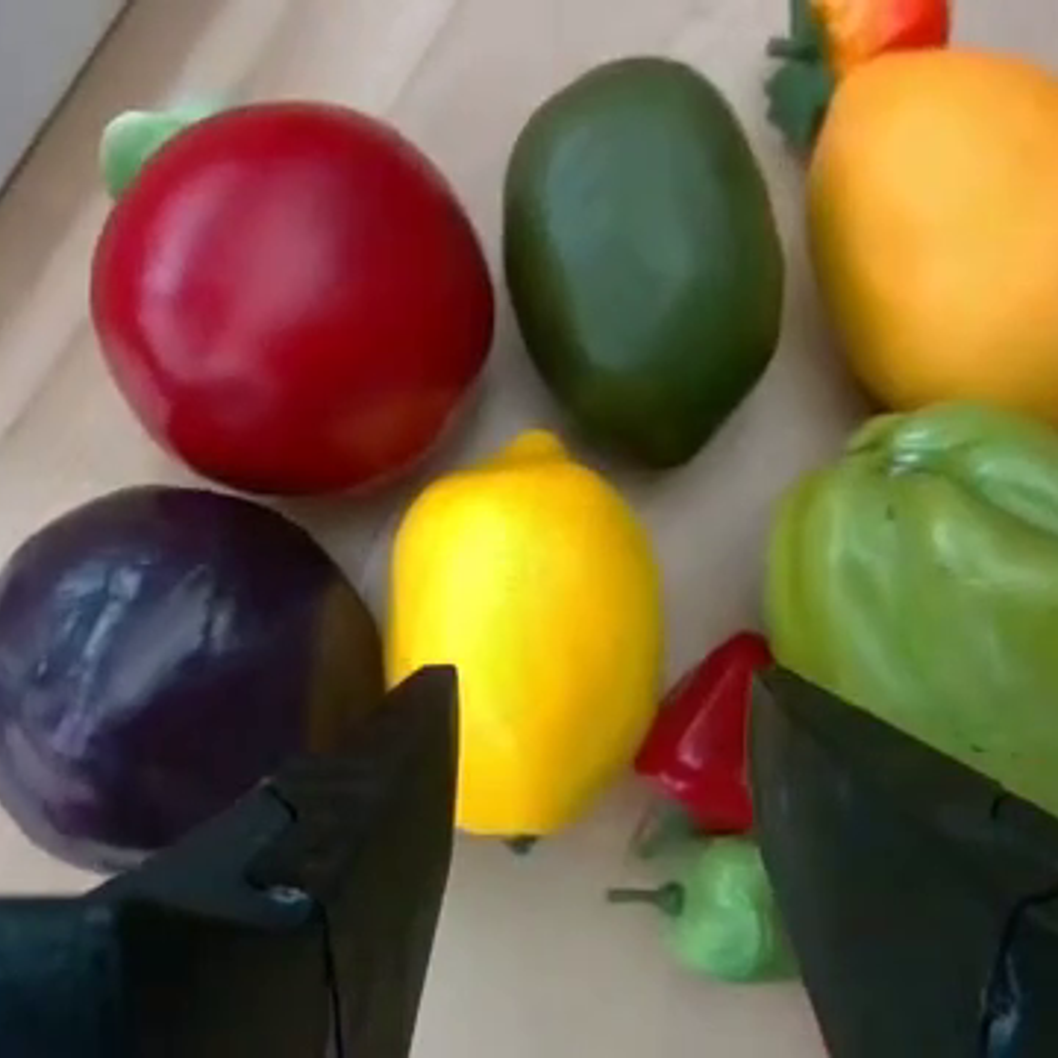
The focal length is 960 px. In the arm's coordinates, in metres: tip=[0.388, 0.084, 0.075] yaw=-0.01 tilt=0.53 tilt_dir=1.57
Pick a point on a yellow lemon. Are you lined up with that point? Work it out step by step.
Yellow lemon: at (524, 624)
Going straight down, the gripper lands at: (590, 708)
Error right in the picture ~ -0.010 m
Error up in the picture ~ 0.013 m
Picture right, in the arm's axes = (cos(yaw), sin(yaw)) = (cos(-0.01), sin(-0.01)) = (1.000, -0.010)
Picture up, in the arm's axes = (-sin(yaw), cos(yaw)) = (0.010, 1.000)
Move = error right * picture right + error up * picture up = -0.010 * (1.000, -0.010) + 0.013 * (0.010, 1.000) = (-0.010, 0.013) m
Target = tip + move = (0.388, 0.084) + (-0.010, 0.013) = (0.378, 0.097) m
Distance to move = sqrt((-0.010)**2 + 0.013**2) = 0.016 m
Lined up (within 0.02 m)? 0.016 < 0.02, so yes
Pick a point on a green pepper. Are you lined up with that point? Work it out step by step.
Green pepper: at (1021, 615)
Going straight down, the gripper lands at: (590, 708)
Error right in the picture ~ 0.057 m
Error up in the picture ~ 0.012 m
Picture right, in the arm's axes = (cos(yaw), sin(yaw)) = (cos(-0.01), sin(-0.01)) = (1.000, -0.010)
Picture up, in the arm's axes = (-sin(yaw), cos(yaw)) = (0.010, 1.000)
Move = error right * picture right + error up * picture up = 0.057 * (1.000, -0.010) + 0.012 * (0.010, 1.000) = (0.057, 0.011) m
Target = tip + move = (0.388, 0.084) + (0.057, 0.011) = (0.445, 0.095) m
Distance to move = sqrt(0.057**2 + 0.011**2) = 0.058 m
Lined up (within 0.02 m)? 0.058 >= 0.02, so no
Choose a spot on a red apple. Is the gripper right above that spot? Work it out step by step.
Red apple: at (292, 289)
Going straight down, the gripper lands at: (590, 708)
Error right in the picture ~ -0.047 m
Error up in the picture ~ 0.065 m
Picture right, in the arm's axes = (cos(yaw), sin(yaw)) = (cos(-0.01), sin(-0.01)) = (1.000, -0.010)
Picture up, in the arm's axes = (-sin(yaw), cos(yaw)) = (0.010, 1.000)
Move = error right * picture right + error up * picture up = -0.047 * (1.000, -0.010) + 0.065 * (0.010, 1.000) = (-0.046, 0.065) m
Target = tip + move = (0.388, 0.084) + (-0.046, 0.065) = (0.342, 0.149) m
Distance to move = sqrt((-0.046)**2 + 0.065**2) = 0.080 m
Lined up (within 0.02 m)? 0.080 >= 0.02, so no
